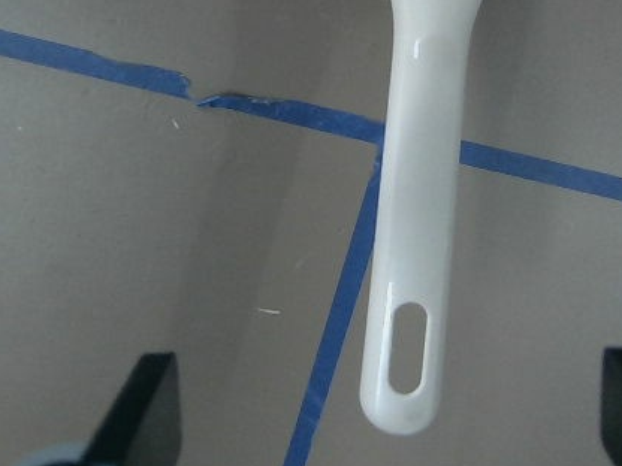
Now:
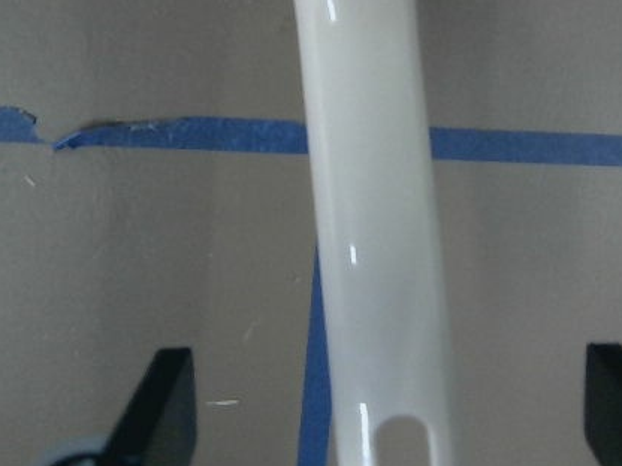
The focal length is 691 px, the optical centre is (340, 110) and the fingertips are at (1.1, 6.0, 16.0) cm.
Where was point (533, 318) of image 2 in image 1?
[507, 296]
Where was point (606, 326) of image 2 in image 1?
[560, 312]
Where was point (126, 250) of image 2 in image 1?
[228, 185]
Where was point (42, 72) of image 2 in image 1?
[202, 51]
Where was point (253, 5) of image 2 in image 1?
[353, 32]
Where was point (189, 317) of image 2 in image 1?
[260, 242]
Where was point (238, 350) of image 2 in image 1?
[289, 274]
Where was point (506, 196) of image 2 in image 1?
[503, 199]
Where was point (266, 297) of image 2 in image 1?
[318, 239]
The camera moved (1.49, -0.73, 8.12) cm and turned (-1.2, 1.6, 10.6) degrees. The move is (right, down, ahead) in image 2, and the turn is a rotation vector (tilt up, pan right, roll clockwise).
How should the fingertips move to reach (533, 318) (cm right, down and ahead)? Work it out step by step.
Match in image 1: (507, 296)
Lens distortion: small
Corrected for the turn = (507, 296) rotated by (1.2, -1.6, -10.6) degrees = (516, 248)
Parallax in y = 248 - 318 = -70 px
Pixels from centre = 248 - 110 = 138 px
Depth = (focal length * move down - pixels from centre * move ahead) / parallax = (691 * (-0.73) - 138 * 8.12) / (-70) = (-504.43 - 1120.56) / (-70) = -1624.99 / (-70) = 23.2 cm
Right of the camera = (x - centre x) * depth / focal length = (533 - 340) * 23.2 / 691 = 6.5 cm
Down from the camera = (y - centre y) * depth / focal length = (318 - 110) * 23.2 / 691 = 7.0 cm
From the fingertips = (right, down, depth) - fingertips = (6.5, 7.0, 23.2) - (1.1, 6.0, 16.0) = (5.4, 1.0, 7.2) cm
Between the fingers? no
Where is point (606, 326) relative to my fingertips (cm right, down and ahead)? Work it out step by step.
Match in image 1: (560, 312)
Lens distortion: small
Corrected for the turn = (560, 312) rotated by (1.2, -1.6, -10.6) degrees = (569, 253)
Parallax in y = 253 - 326 = -73 px
Pixels from centre = 253 - 110 = 143 px
Depth = (focal length * move down - pixels from centre * move ahead) / parallax = (691 * (-0.73) - 143 * 8.12) / (-73) = (-504.43 - 1161.16) / (-73) = -1665.59 / (-73) = 22.8 cm
Right of the camera = (x - centre x) * depth / focal length = (606 - 340) * 22.8 / 691 = 8.8 cm
Down from the camera = (y - centre y) * depth / focal length = (326 - 110) * 22.8 / 691 = 7.1 cm
From the fingertips = (right, down, depth) - fingertips = (8.8, 7.1, 22.8) - (1.1, 6.0, 16.0) = (7.7, 1.1, 6.8) cm
Between the fingers? no
